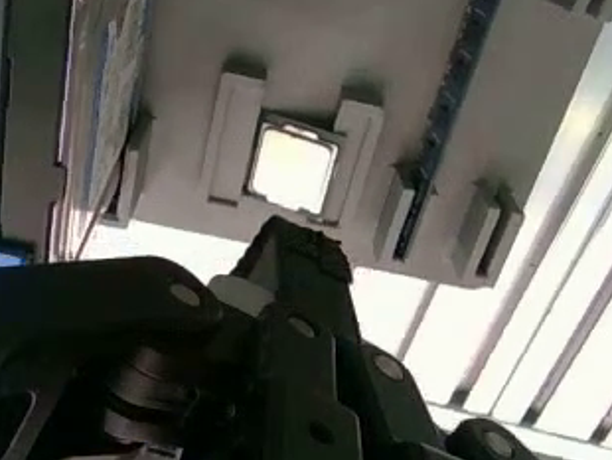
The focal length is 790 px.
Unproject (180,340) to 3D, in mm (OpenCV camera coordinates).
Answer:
(-17, 15, 105)

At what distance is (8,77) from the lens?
164 mm

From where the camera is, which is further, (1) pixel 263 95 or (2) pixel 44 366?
(1) pixel 263 95

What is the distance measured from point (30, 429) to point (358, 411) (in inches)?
1.86

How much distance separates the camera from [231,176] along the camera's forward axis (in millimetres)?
324

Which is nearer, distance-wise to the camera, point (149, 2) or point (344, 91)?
point (149, 2)

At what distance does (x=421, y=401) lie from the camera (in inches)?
4.78

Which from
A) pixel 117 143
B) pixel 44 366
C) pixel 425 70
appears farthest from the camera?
pixel 425 70

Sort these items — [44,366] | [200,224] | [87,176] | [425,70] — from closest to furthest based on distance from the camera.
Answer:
[44,366] < [87,176] < [425,70] < [200,224]

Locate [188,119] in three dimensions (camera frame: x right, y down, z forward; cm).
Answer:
(-4.8, -4.4, 31.9)

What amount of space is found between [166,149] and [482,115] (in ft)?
0.419

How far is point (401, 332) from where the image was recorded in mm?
381

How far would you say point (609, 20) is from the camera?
0.291 m

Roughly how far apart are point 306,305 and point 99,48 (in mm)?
94

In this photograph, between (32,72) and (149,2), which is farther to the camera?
(149,2)

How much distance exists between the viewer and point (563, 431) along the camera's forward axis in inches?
16.10

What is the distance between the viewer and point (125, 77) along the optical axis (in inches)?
9.96

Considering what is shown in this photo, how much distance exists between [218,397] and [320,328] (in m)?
0.021

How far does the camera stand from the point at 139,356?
0.339 ft

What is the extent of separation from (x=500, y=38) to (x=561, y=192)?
0.078 metres

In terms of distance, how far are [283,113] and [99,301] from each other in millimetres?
229

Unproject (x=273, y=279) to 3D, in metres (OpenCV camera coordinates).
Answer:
(-0.006, 0.009, 0.139)

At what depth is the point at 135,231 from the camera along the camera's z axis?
351 mm
